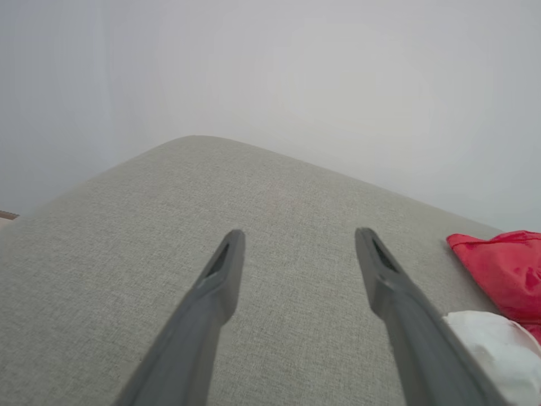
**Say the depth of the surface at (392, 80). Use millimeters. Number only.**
520

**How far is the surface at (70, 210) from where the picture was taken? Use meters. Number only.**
0.300

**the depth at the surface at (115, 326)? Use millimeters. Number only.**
212

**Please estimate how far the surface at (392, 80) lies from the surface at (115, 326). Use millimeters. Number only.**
575

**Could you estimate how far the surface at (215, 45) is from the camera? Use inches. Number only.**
22.9

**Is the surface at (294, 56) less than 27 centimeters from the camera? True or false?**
False.

